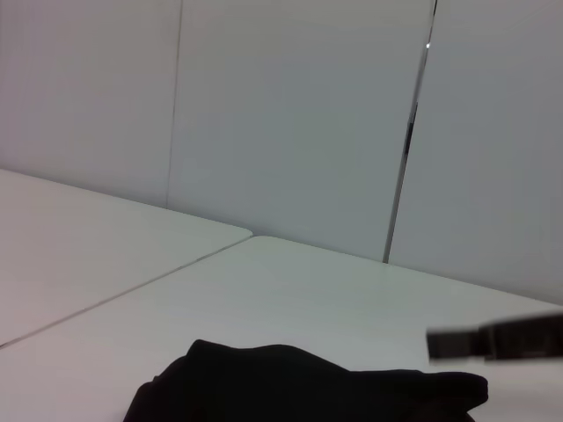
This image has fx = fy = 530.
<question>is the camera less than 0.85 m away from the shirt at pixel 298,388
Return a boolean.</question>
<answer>true</answer>
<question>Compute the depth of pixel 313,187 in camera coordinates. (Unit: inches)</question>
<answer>about 32.0 in</answer>
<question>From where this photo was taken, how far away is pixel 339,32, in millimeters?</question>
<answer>about 759 mm</answer>
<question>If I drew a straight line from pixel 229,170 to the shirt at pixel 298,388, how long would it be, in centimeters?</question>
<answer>about 52.9 cm</answer>
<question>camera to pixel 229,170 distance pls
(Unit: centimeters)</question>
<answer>about 87.1 cm</answer>
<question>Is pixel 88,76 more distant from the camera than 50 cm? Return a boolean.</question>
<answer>true</answer>
